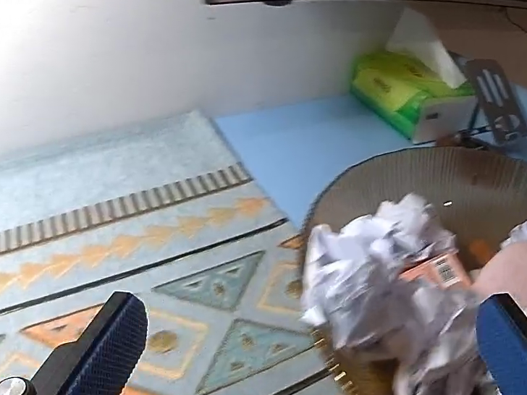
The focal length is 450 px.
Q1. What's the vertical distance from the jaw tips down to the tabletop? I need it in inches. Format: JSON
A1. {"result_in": 5.3}

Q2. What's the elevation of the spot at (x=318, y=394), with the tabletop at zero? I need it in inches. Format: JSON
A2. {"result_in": 0.0}

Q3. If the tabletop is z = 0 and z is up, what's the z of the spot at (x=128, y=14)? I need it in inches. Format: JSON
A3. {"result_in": 5.0}

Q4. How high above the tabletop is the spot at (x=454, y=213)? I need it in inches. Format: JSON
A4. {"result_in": 1.3}

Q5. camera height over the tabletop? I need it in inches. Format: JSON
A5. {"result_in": 9.3}

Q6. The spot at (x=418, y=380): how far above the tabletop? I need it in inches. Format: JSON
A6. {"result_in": 2.0}

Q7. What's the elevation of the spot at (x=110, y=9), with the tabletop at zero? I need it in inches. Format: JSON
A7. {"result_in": 5.3}

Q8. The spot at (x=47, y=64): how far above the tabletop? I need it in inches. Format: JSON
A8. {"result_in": 3.7}

